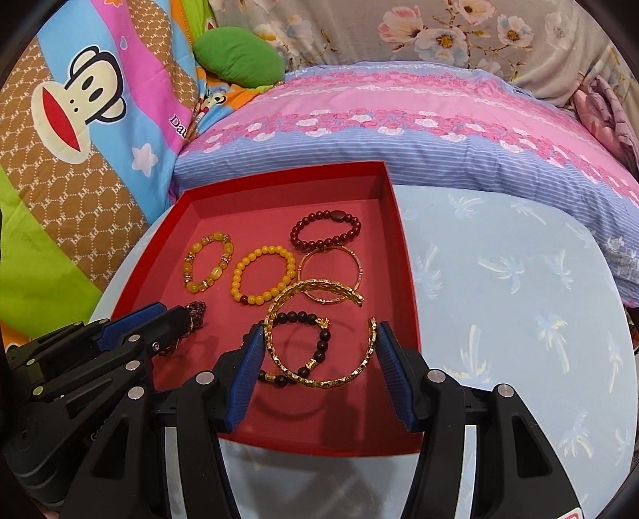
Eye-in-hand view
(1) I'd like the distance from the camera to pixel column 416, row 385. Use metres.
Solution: 0.072 metres
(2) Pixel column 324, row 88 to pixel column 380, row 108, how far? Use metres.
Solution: 0.261 metres
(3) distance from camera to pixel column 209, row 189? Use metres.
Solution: 0.264 metres
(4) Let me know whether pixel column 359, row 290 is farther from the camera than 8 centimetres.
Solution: yes
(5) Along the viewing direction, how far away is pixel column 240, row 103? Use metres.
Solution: 0.542 metres
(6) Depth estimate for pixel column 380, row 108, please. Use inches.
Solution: 14.7 inches
